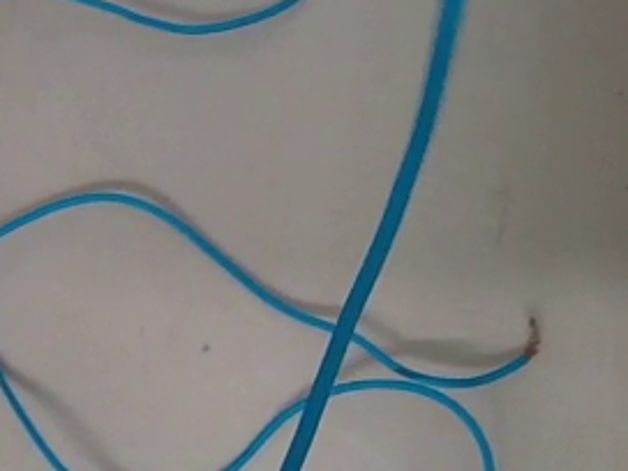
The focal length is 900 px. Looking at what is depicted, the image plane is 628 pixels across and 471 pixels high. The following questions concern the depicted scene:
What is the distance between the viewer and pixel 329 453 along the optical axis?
184mm

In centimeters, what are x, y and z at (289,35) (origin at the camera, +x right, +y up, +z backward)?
(-0.6, 4.3, -20.4)

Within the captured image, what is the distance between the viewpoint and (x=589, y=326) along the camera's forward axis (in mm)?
184

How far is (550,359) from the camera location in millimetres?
184

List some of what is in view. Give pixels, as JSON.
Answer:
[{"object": "thin dark strand", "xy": [430, 384]}]

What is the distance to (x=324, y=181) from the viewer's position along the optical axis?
19.7 centimetres

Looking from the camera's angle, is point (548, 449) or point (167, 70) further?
point (167, 70)

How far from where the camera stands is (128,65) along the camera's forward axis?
206 mm

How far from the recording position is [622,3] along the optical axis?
19.9cm

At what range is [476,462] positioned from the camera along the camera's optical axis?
0.18m

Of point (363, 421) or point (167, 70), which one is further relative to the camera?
point (167, 70)

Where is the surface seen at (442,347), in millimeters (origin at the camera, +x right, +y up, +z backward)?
(26, -23, -186)

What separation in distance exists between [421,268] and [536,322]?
2.6cm

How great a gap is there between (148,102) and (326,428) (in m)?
0.08

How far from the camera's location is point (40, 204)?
20.1 cm

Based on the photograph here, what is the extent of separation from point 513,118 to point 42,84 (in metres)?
0.10
